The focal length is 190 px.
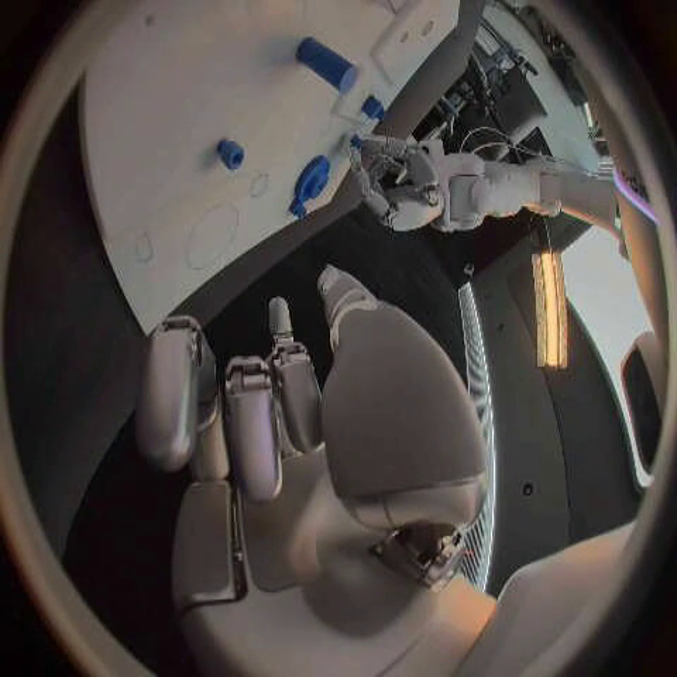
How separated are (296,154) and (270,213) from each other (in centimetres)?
7.1

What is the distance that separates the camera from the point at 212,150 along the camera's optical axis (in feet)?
0.28

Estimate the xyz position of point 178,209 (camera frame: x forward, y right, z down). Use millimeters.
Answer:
(93, -106, -71)

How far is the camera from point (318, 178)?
22.4 cm

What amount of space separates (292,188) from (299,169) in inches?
1.01

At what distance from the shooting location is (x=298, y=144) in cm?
15.4

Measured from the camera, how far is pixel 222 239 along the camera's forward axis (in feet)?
0.54

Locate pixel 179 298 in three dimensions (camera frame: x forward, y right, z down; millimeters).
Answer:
(154, -156, -32)

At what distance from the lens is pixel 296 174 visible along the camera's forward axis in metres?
0.20

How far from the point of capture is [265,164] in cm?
14.1

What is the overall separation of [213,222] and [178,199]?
4.9cm

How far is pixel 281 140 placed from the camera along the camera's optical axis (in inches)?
5.18

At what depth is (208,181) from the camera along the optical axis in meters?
0.10

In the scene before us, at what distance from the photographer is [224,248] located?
0.18m

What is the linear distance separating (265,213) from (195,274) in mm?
103

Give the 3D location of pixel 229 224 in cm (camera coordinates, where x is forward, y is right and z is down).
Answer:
(15.9, -10.3, -8.9)
